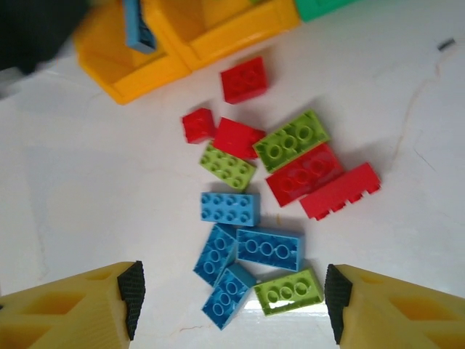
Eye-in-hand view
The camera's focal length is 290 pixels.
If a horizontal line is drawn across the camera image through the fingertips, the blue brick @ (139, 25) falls above it.
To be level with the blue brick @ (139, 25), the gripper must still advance 32cm.
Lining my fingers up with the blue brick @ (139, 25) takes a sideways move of 12cm to the left.
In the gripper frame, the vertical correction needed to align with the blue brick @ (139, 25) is 8cm up.
